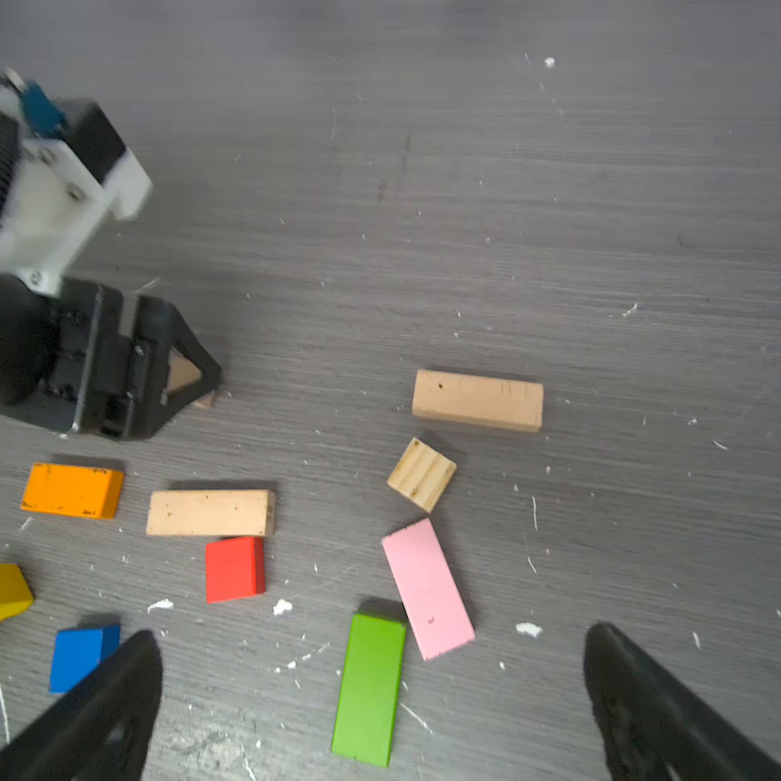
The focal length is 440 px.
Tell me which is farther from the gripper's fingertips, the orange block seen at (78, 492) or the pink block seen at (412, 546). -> orange block
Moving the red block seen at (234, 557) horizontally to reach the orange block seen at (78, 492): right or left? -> left
